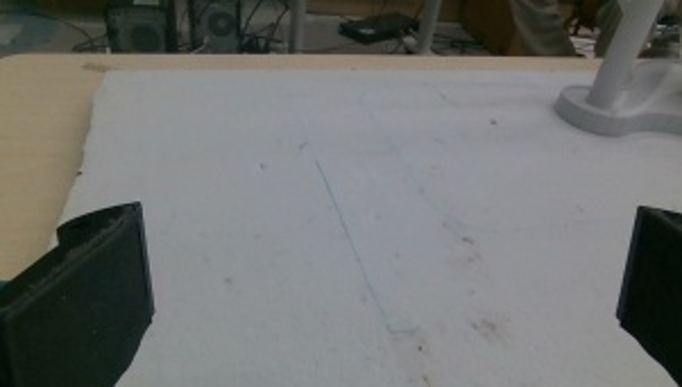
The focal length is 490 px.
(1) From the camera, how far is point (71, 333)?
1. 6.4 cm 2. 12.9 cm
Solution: 1.
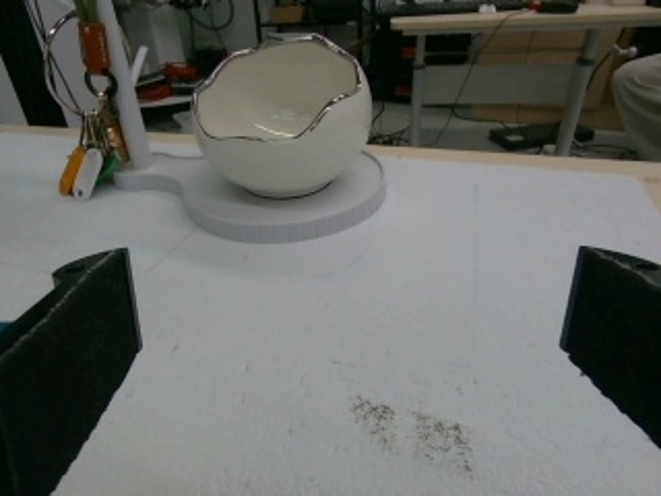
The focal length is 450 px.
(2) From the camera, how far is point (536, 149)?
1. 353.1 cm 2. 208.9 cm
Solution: 2.
